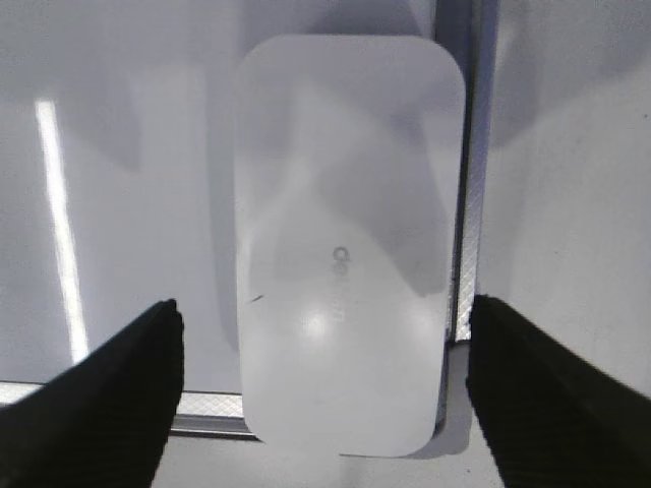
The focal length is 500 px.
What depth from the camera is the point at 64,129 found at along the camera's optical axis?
180mm

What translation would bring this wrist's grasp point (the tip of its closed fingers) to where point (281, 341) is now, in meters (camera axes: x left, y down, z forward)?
(0.012, 0.008, 0.025)

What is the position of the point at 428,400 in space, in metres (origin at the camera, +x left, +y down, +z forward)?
(-0.030, 0.052, 0.150)

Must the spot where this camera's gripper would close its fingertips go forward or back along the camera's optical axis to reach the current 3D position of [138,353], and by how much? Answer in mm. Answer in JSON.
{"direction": "back", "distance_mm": 27}

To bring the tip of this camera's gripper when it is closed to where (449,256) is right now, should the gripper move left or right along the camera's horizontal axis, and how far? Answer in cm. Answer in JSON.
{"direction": "right", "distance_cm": 3.4}

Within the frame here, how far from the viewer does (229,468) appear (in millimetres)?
217

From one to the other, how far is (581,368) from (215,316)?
0.14 meters

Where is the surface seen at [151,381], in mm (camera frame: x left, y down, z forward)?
(35, 31, 101)

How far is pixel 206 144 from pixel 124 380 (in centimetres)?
10.4

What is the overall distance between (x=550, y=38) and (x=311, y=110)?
0.279ft

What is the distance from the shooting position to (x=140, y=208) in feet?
0.61

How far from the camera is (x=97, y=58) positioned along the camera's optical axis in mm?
173

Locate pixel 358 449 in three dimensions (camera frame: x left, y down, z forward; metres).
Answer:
(-0.010, 0.071, 0.159)

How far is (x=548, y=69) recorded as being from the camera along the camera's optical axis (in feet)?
0.53

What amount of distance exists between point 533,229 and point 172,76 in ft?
0.45

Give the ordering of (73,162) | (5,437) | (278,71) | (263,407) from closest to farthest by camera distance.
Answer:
(5,437) < (278,71) < (263,407) < (73,162)

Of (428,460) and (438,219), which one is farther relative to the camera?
(428,460)

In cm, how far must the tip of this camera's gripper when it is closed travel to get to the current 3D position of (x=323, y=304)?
2.0

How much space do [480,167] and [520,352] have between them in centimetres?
8.7

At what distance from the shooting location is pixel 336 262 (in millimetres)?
137

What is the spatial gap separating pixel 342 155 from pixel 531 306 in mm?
101

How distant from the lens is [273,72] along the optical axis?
13.1cm

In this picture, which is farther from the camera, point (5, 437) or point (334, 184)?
point (334, 184)

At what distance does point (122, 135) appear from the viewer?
7.03 inches

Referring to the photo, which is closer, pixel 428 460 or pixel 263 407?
pixel 263 407

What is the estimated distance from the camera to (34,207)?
0.621 feet

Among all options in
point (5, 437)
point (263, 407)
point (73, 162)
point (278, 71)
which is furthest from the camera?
point (73, 162)
